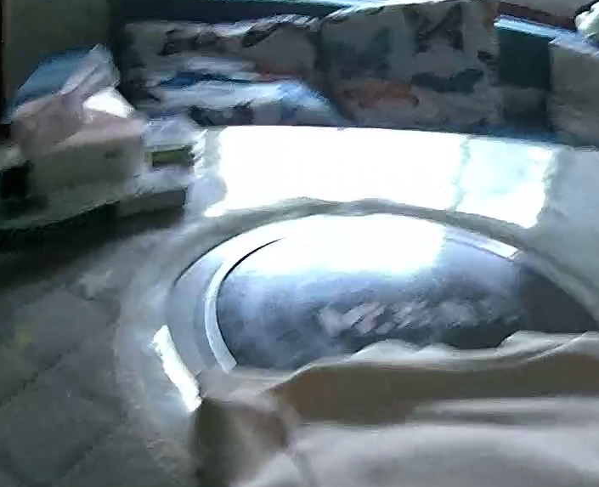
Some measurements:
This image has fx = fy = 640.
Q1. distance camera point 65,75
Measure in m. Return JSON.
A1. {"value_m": 1.47}

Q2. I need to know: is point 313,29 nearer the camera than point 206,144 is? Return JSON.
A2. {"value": false}

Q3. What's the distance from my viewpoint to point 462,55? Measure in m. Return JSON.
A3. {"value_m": 2.08}

